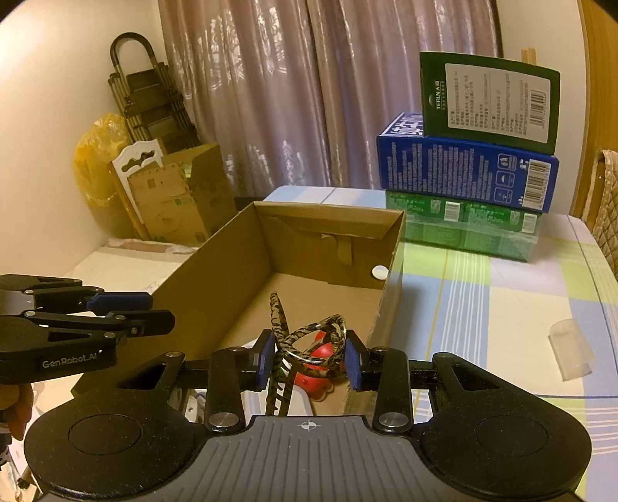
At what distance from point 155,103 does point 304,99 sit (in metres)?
0.97

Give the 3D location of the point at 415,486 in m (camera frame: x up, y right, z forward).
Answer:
(-0.038, 0.019, 0.037)

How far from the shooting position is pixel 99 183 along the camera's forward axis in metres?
1.16

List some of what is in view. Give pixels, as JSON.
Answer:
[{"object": "clear plastic cup", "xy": [571, 347]}, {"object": "leopard-pattern hair clip", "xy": [320, 331]}, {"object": "red toy", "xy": [320, 383]}]

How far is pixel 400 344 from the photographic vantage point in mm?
330

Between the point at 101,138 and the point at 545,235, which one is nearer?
the point at 545,235

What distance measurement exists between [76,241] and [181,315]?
1465 mm

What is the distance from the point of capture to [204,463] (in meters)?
0.04

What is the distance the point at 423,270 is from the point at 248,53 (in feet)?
4.98

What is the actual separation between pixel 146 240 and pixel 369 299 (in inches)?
50.96

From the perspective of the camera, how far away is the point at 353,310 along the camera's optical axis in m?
0.38

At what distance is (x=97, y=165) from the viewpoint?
1100mm

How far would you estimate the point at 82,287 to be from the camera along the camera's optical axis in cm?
17.3

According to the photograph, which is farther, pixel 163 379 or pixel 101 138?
pixel 101 138

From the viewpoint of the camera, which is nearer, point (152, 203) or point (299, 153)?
point (152, 203)

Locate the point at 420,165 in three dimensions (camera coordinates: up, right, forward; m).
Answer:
(0.150, 0.166, 0.385)

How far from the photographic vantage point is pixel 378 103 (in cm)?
122.9

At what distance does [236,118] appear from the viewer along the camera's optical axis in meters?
1.54
